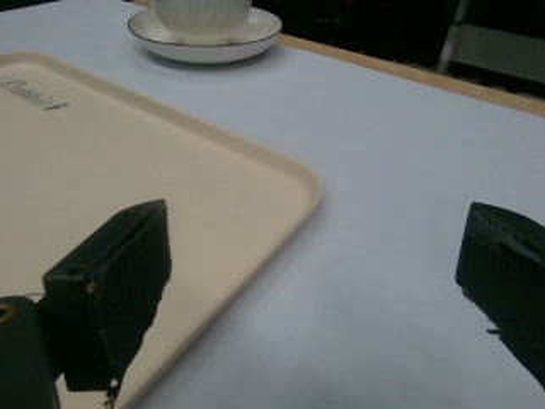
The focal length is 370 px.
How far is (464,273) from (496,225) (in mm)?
17

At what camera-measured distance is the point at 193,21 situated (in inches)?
15.28

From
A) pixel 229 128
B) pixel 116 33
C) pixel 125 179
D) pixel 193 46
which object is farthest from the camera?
pixel 116 33

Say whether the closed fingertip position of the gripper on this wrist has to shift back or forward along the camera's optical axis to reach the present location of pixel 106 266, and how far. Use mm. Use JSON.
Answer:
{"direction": "back", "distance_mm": 46}

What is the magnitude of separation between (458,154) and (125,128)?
275mm

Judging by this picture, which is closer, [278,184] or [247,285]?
[247,285]

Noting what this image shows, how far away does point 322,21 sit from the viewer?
5.685ft

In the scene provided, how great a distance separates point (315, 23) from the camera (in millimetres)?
1692

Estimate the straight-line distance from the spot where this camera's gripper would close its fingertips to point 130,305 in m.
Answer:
0.056

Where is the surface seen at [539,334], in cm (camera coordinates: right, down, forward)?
(5.1, 2.5, 7.0)

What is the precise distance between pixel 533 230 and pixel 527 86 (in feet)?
6.166

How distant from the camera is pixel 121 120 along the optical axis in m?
0.314

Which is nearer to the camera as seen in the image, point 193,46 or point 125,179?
point 125,179

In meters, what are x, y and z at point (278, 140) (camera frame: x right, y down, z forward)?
(0.005, -0.052, 0.305)

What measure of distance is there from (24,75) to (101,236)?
38.9cm

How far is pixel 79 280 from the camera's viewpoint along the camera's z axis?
62 millimetres

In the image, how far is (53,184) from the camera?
0.814 feet

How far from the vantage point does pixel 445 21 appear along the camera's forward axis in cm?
159.7

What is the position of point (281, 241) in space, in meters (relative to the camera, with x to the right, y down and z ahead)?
(0.005, 0.020, 0.203)

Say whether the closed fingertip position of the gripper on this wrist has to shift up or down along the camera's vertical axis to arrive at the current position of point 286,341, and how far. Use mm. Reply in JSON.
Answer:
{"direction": "down", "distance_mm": 57}

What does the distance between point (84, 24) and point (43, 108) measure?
10.26 inches

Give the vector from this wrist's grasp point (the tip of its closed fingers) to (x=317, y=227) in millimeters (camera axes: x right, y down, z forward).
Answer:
(18, 8, 118)

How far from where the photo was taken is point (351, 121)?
334 mm

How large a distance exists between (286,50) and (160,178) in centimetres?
28.5

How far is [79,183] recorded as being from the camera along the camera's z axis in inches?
9.89

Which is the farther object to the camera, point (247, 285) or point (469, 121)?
point (469, 121)

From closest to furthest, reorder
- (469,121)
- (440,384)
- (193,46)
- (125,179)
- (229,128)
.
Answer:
(440,384), (125,179), (229,128), (469,121), (193,46)
